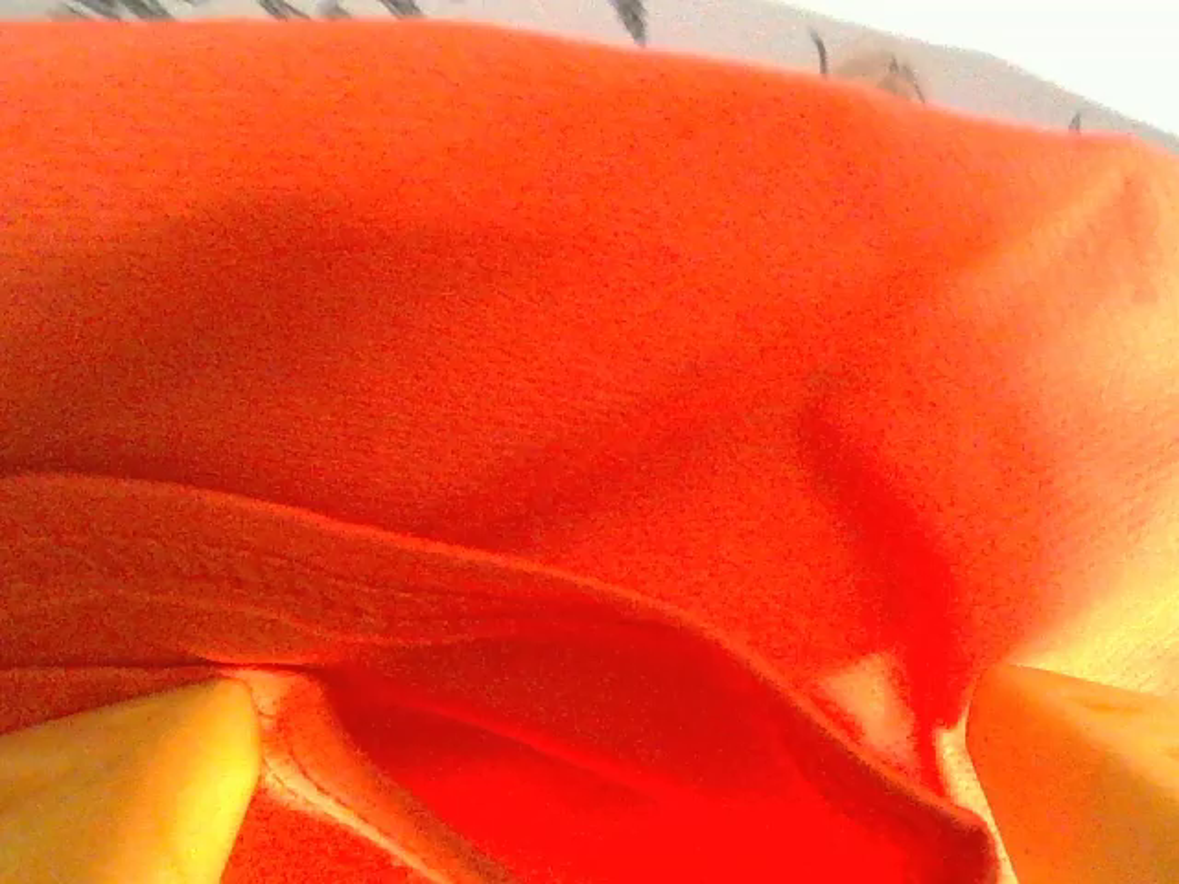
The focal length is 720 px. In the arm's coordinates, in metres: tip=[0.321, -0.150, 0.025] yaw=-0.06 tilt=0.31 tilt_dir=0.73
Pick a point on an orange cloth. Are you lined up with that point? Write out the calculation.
Orange cloth: at (518, 400)
Where the gripper would land: (604, 693)
Gap right in the picture ≈ -0.009 m
Gap up in the picture ≈ 0.040 m
Picture right, in the arm's axes = (cos(yaw), sin(yaw)) = (cos(-0.06), sin(-0.06)) = (0.998, -0.060)
Picture up, in the arm's axes = (-sin(yaw), cos(yaw)) = (0.060, 0.998)
Move = gap right × picture right + gap up × picture up = -0.009 × (0.998, -0.060) + 0.040 × (0.060, 0.998) = (-0.007, 0.040) m
Goal = tip + move = (0.321, -0.150) + (-0.007, 0.040) = (0.314, -0.110) m
Distance to move = √((-0.007)² + 0.040²) = 0.041 m
Lined up (within 0.02 m)? 0.041 ≥ 0.02, so no
